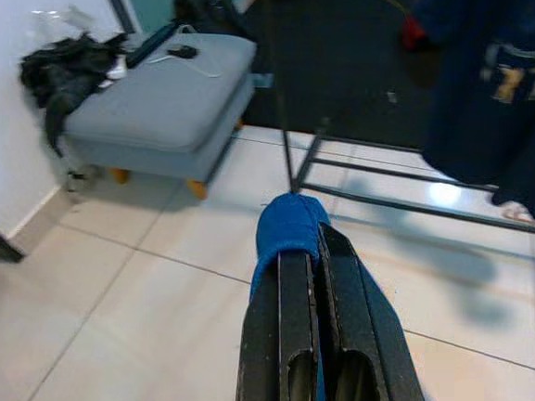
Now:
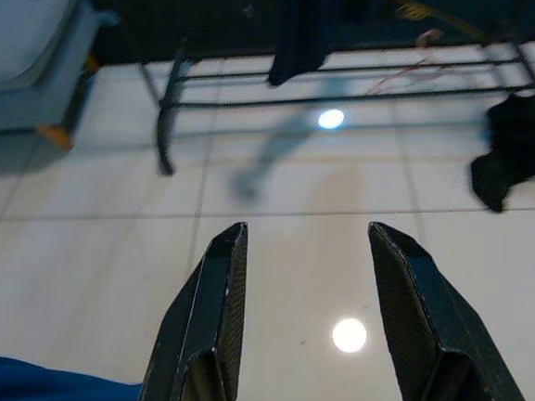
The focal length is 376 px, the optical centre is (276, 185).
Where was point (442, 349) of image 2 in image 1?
on the gripper
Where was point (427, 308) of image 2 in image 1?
on the gripper
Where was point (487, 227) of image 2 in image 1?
out of view
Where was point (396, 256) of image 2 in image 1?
on the gripper
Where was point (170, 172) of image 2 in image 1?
hidden
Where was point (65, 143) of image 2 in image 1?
[200, 193]
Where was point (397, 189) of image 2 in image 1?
[522, 337]
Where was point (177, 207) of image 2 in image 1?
hidden
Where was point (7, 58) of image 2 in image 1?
[181, 128]
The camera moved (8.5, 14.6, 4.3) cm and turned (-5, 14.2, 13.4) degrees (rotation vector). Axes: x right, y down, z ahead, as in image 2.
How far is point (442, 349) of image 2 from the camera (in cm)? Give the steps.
Same point in image 1: it moves with the camera, so can't triangulate
Depth: about 6.7 cm
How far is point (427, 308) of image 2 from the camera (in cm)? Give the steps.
Same point in image 1: it moves with the camera, so can't triangulate
Depth: about 7.4 cm
